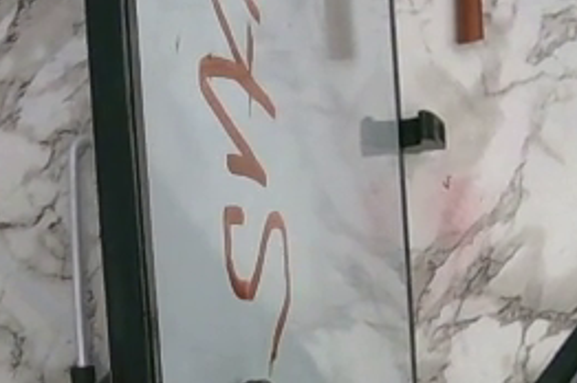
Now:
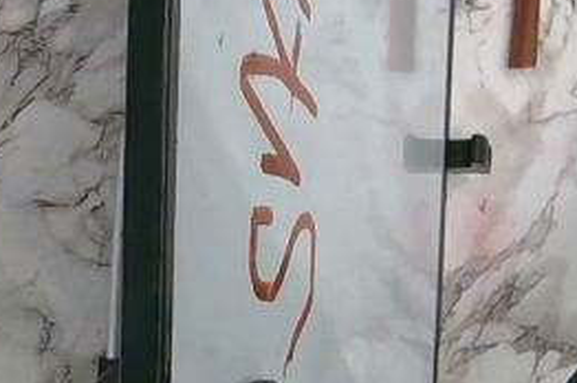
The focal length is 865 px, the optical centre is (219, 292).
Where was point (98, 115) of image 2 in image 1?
[45, 136]
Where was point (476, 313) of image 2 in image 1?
[453, 289]
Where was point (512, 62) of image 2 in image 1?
[460, 38]
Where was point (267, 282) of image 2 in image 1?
moved
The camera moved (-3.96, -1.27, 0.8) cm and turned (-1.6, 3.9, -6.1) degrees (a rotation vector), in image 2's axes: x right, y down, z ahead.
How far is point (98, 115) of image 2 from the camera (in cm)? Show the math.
Match in image 1: (45, 136)
Lens distortion: small
With the camera's turn undone = (45, 136) rotated by (1.6, -3.9, 6.1) degrees = (1, 87)
Disparity in x = 1 - 98 = -97 px
Pixels from centre = 1 - 219 = -218 px
Depth = (focal length * move right - pixels from centre * move ahead) / disparity = (865 * (-3.96) - (-218) * 0.8) / (-97) = (-3425.4 - (-174.4)) / (-97) = -3251 / (-97) = 33.5 cm
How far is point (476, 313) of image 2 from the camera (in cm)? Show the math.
Match in image 1: (453, 289)
Lens distortion: small
With the camera's turn undone = (453, 289) rotated by (1.6, -3.9, 6.1) degrees = (391, 287)
Disparity in x = 391 - 476 = -85 px
Pixels from centre = 391 - 219 = 172 px
Depth = (focal length * move right - pixels from centre * move ahead) / disparity = (865 * (-3.96) - 172 * 0.8) / (-85) = (-3425.4 - 137.6) / (-85) = -3563 / (-85) = 41.9 cm
